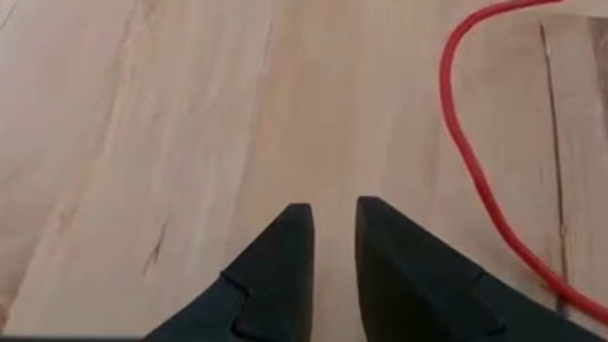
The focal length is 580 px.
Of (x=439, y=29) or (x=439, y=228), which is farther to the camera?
(x=439, y=29)

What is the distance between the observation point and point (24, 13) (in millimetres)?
164

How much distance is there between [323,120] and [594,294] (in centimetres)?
6.8

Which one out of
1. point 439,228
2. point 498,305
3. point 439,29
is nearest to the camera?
point 498,305

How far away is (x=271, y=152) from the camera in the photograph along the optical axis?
0.137 meters

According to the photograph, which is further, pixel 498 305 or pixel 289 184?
pixel 289 184

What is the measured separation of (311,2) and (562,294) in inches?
3.71

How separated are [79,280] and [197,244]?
0.089 feet

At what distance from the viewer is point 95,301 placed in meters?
0.125

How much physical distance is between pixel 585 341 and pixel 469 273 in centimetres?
1.7

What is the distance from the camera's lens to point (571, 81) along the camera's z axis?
0.454 feet

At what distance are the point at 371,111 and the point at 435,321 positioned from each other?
79 mm

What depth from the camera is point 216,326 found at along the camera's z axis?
62mm

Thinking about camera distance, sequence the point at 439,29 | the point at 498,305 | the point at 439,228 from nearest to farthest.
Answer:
the point at 498,305 < the point at 439,228 < the point at 439,29

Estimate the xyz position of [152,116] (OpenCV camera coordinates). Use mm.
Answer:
(-38, -14, 144)

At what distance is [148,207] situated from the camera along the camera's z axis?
0.437ft

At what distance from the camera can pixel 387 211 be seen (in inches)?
3.99

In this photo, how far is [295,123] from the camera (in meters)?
0.140

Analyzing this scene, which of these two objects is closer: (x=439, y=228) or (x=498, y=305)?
(x=498, y=305)

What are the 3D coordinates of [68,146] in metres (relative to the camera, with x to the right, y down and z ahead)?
(-0.059, -0.006, 0.142)

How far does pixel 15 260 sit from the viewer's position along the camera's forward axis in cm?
13.0

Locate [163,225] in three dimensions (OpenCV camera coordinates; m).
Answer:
(-0.032, 0.012, 0.131)
